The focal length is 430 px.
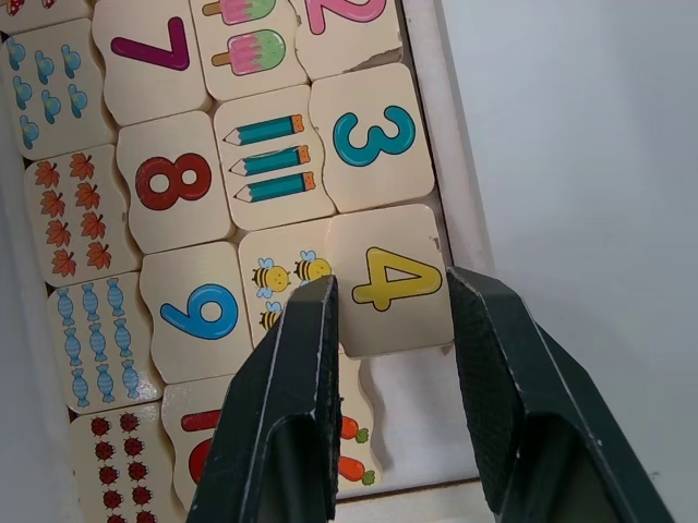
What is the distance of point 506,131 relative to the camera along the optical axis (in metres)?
0.111

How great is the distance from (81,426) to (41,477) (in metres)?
0.022

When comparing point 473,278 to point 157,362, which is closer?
point 473,278

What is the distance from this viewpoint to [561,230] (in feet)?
0.363

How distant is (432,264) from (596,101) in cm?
6.2

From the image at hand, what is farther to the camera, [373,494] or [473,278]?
[373,494]

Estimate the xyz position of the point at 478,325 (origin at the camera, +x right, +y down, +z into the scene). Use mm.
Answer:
(24, 12, 79)

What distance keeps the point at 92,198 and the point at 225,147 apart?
0.131 feet

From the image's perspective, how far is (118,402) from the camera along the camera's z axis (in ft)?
0.382

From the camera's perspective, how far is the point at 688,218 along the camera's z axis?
109 mm

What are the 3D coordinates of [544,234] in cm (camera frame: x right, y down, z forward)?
(5.1, -0.7, 11.1)

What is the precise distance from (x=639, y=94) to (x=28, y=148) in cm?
16.5

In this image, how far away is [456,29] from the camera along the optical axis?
0.363ft

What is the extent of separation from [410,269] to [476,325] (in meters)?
0.026

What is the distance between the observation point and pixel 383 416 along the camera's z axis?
0.113 meters

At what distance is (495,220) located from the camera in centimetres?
11.1

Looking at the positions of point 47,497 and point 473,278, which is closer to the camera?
point 473,278

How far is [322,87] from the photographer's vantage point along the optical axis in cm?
11.1

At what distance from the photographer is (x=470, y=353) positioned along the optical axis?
0.085 meters

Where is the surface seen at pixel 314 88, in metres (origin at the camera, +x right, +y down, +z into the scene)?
(-0.009, -0.045, 0.111)

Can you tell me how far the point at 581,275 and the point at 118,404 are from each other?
0.423 feet
